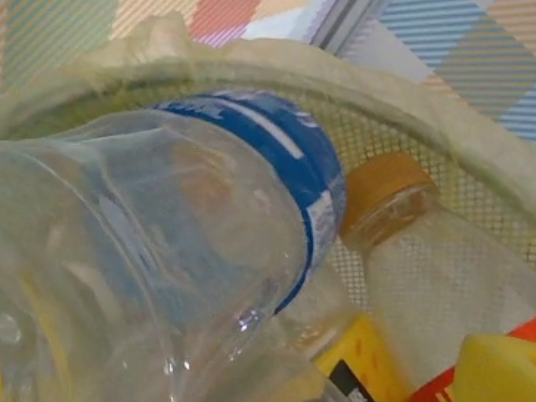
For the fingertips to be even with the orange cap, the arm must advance twelve centimetres.
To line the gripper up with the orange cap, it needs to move six centimetres to the right.
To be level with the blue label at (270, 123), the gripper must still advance seven centimetres.
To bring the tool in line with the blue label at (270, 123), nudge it right.
